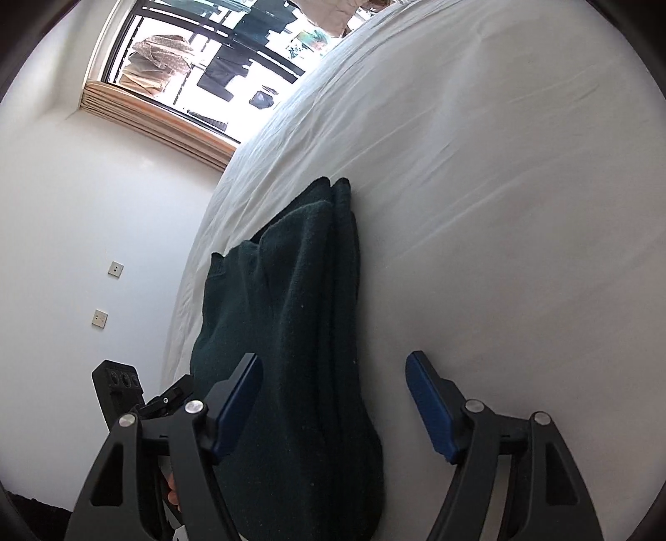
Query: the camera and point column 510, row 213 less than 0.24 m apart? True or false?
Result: True.
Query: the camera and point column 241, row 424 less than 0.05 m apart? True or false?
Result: False.
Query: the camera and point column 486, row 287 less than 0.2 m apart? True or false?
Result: True.
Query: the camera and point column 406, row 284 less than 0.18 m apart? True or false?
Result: True.
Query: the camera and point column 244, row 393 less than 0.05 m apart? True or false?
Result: False.
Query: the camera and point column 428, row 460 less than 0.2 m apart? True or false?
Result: True.
